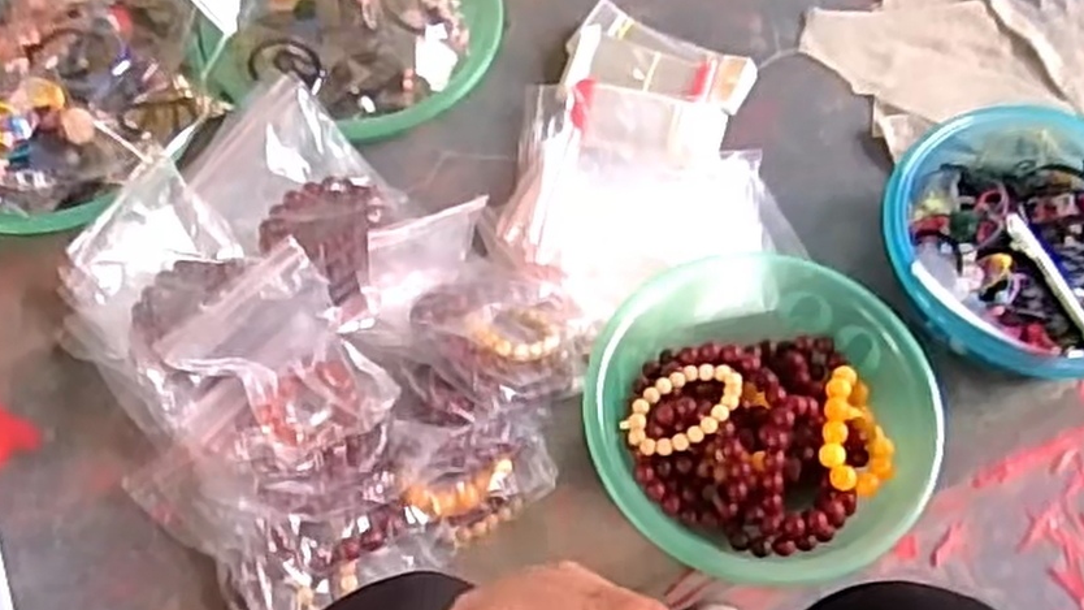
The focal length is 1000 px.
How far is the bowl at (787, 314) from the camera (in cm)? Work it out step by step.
Edge pixels: (580, 413), (944, 413)
Physical span ≈ 26.4 cm
Span in the image = 944 − 580 = 364 px
Depth = focal length × physical span / span in the image = 1000 × 26.4 / 364 = 72.5 cm
